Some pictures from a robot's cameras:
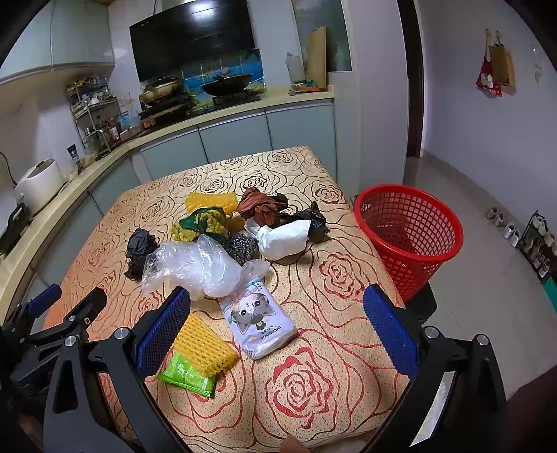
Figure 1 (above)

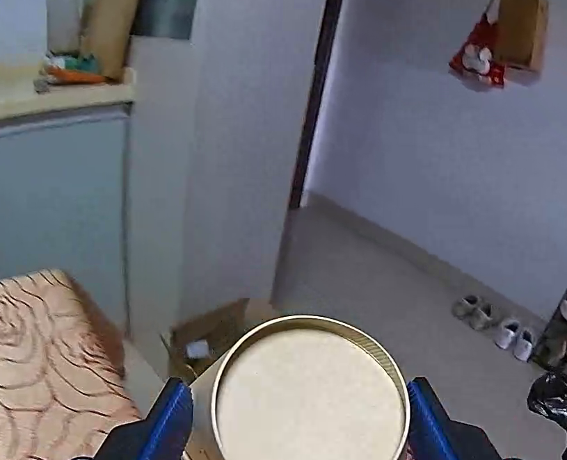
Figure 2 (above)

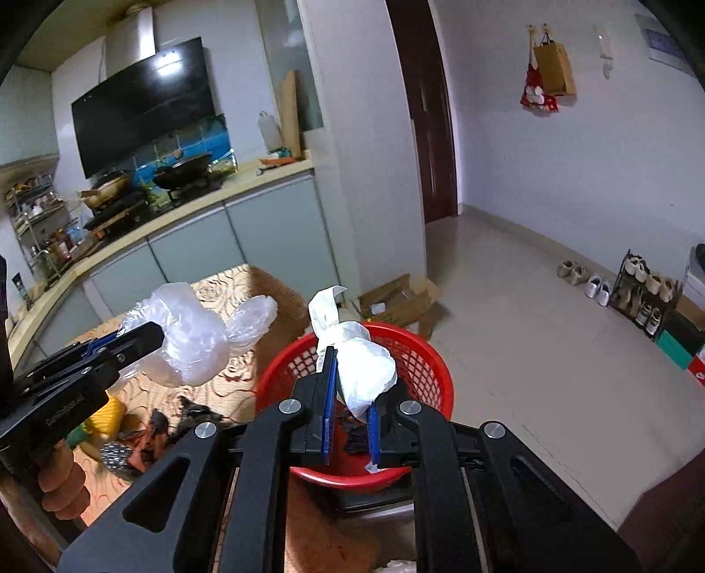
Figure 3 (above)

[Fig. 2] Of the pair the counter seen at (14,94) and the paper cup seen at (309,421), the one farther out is the counter.
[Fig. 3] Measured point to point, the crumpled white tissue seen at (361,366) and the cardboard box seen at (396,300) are one hundred one centimetres apart.
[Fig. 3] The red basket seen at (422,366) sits thirty centimetres from the camera.
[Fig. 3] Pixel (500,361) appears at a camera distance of ninety-eight centimetres.
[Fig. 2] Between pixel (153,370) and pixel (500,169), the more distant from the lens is pixel (500,169).
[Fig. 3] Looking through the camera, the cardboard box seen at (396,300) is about one hundred nine centimetres away.
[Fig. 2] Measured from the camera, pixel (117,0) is eighty-nine centimetres away.
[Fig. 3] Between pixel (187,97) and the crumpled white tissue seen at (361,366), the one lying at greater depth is pixel (187,97).
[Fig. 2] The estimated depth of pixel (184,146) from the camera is eighty-four centimetres.
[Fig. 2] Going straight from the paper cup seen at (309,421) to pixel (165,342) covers one hundred centimetres.
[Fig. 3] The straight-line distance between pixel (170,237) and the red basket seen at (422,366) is one hundred four centimetres.
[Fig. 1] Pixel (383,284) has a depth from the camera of twenty-two centimetres.
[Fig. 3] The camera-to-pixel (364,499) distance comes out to thirty centimetres.
